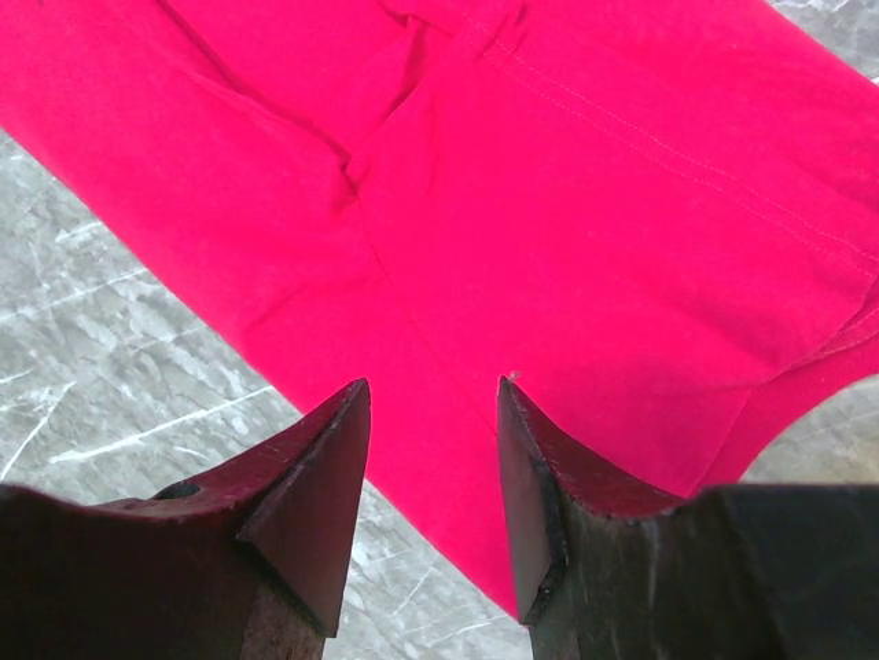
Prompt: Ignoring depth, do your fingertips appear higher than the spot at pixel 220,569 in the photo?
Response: yes

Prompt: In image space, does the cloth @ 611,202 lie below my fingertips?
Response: no

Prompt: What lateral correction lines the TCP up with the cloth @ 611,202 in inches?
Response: right: 2.7 inches

